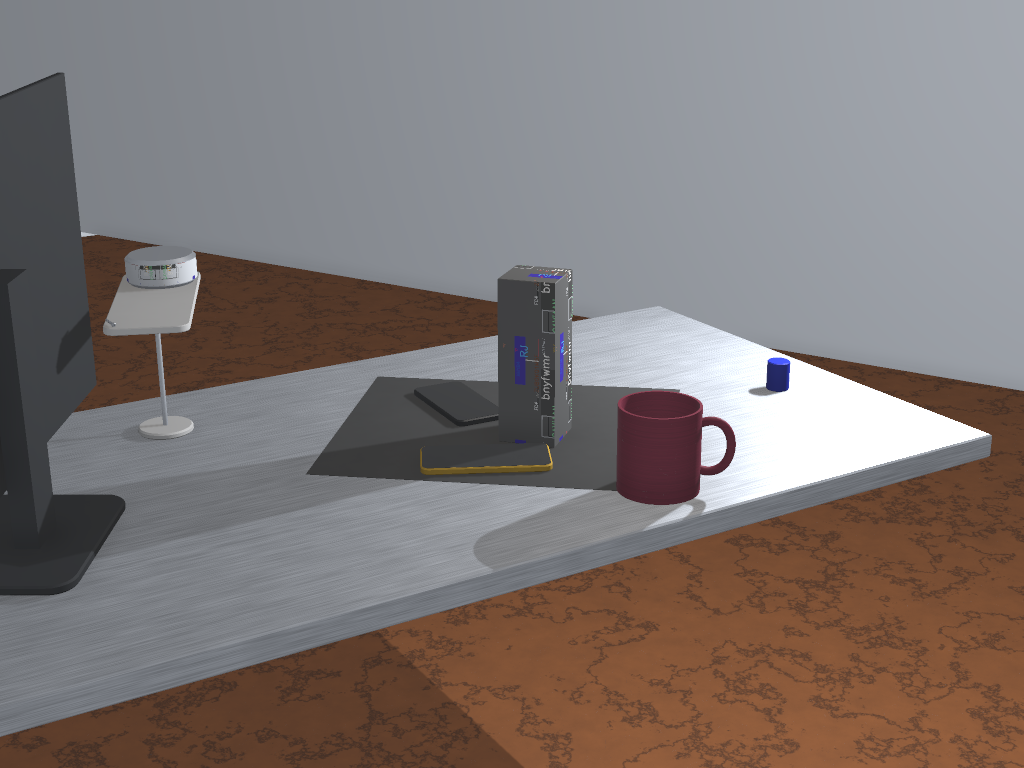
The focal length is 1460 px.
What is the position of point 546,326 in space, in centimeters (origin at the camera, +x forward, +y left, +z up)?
(167.1, -3.9, 6.6)

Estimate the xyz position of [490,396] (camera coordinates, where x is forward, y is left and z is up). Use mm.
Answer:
(1890, 28, -16)

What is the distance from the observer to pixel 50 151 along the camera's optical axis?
1.560m

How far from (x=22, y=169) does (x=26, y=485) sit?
0.320 m

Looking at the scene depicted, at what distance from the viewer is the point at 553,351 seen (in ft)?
5.506

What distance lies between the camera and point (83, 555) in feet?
4.683

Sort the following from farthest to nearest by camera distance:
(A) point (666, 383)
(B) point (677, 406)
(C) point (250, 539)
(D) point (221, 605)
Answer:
(A) point (666, 383)
(B) point (677, 406)
(C) point (250, 539)
(D) point (221, 605)

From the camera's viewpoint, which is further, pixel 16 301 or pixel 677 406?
pixel 677 406

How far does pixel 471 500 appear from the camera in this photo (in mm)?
1574

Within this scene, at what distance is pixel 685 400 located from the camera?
159.9 centimetres

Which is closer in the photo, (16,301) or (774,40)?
(16,301)

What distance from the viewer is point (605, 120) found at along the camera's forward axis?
4645mm

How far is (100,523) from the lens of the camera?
1.499 m

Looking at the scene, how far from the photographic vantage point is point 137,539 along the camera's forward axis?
4.872 ft

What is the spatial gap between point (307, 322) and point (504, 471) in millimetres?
3292

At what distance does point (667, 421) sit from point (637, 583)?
1.558m

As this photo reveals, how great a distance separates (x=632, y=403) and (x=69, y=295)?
0.636 meters
